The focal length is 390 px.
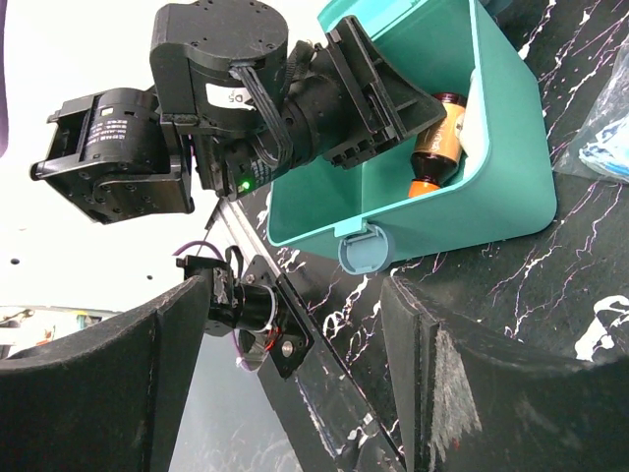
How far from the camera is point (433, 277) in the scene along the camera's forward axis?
36.0cm

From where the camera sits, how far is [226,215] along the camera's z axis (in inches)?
29.22

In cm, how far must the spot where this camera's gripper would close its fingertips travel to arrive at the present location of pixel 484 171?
13.2

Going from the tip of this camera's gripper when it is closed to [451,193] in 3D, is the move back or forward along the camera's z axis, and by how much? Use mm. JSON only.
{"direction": "forward", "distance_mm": 81}

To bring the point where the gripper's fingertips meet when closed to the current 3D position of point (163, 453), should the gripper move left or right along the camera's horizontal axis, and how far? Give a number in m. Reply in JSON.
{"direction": "left", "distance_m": 0.031}

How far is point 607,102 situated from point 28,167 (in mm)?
385

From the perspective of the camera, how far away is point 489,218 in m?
0.27

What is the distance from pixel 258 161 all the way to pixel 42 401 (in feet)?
0.69

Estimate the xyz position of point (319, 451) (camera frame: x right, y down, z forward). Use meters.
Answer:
(0.005, 0.229, 0.415)

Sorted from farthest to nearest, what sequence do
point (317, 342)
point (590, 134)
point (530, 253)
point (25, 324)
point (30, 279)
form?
point (25, 324), point (317, 342), point (30, 279), point (530, 253), point (590, 134)

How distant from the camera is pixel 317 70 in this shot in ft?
0.92

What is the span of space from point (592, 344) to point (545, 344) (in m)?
0.03

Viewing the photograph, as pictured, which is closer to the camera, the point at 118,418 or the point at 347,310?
the point at 118,418

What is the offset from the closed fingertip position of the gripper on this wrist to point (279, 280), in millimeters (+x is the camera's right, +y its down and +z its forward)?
(-43, 42, 404)

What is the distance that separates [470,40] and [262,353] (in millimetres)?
441

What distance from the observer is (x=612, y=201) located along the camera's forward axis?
0.27 meters

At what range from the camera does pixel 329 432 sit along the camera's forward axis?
16.23 inches

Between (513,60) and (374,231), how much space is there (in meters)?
0.17

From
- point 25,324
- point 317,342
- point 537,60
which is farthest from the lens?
point 25,324

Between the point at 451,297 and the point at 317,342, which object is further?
the point at 317,342

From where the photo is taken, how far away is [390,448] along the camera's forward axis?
1.155ft

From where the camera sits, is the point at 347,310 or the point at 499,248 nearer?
the point at 499,248

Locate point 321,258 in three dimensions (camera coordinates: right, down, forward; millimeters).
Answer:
(8, 23, 493)

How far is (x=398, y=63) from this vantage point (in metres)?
0.33

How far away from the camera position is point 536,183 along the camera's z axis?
0.25m

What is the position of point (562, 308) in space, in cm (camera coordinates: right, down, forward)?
(17.6, 4.9, 27.3)

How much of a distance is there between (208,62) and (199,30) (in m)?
0.02
